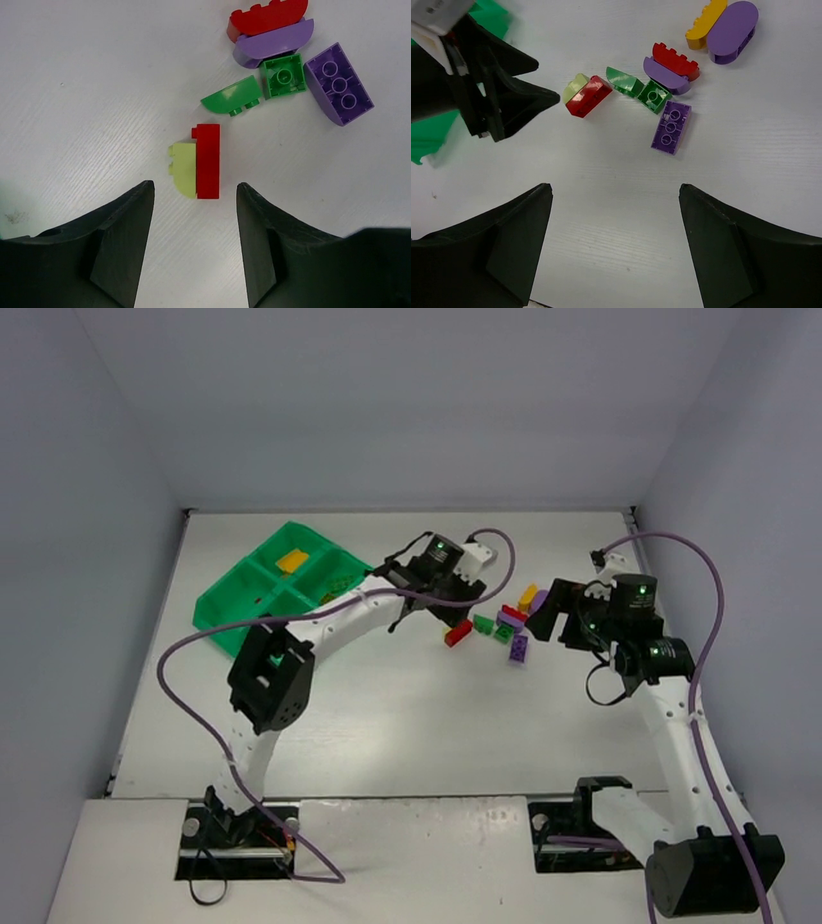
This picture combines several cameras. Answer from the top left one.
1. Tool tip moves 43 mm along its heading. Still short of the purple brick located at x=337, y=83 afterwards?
Yes
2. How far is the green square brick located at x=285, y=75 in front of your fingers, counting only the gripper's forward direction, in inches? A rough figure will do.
I'd say 4 in.
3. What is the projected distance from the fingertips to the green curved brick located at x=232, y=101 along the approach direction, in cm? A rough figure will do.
8 cm along the approach axis.
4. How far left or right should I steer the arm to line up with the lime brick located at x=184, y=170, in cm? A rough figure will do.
Best guess: 1 cm left.
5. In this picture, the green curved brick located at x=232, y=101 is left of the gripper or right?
My answer: right.
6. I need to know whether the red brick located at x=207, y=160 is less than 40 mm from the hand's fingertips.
No
